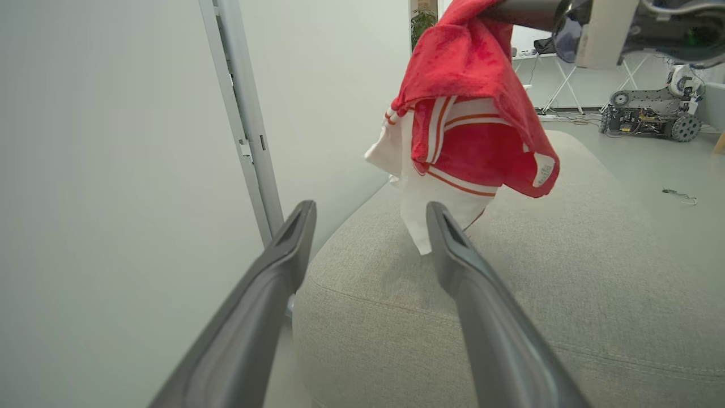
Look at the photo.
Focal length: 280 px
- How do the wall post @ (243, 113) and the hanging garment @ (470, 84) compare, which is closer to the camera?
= hanging garment
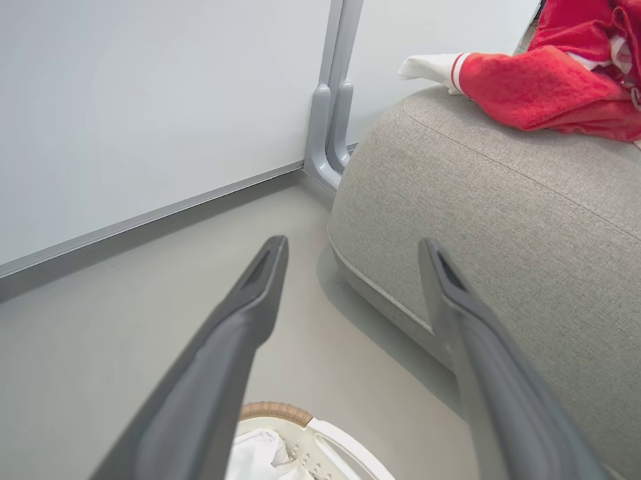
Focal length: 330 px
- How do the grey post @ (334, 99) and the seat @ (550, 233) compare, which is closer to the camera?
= seat
